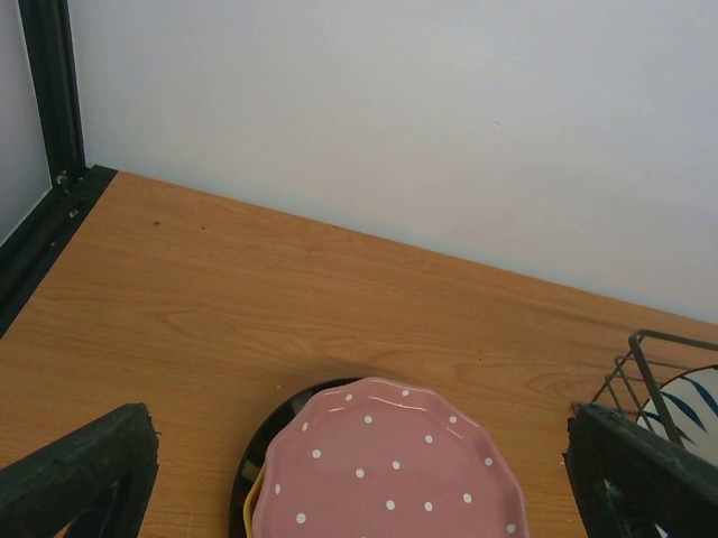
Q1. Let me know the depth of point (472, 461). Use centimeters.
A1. 34.8 cm

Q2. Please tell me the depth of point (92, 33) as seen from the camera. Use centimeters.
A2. 43.9 cm

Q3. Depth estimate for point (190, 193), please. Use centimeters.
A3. 54.0 cm

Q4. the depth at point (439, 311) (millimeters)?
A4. 540 mm

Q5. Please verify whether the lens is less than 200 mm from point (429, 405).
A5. nope

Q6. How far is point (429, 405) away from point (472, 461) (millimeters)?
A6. 54 mm

